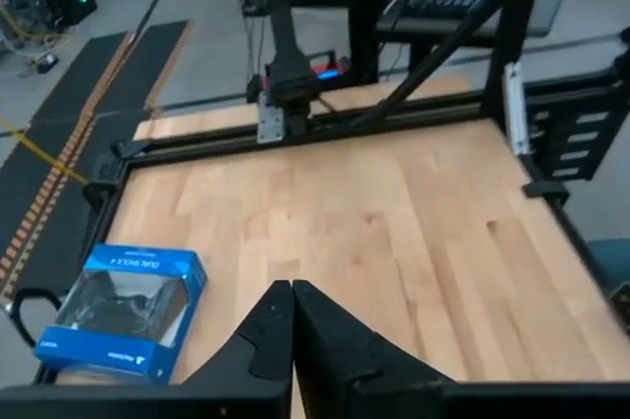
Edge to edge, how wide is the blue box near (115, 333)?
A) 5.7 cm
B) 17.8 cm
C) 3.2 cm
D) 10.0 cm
B
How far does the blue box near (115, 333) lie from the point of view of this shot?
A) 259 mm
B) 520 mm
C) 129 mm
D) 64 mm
B
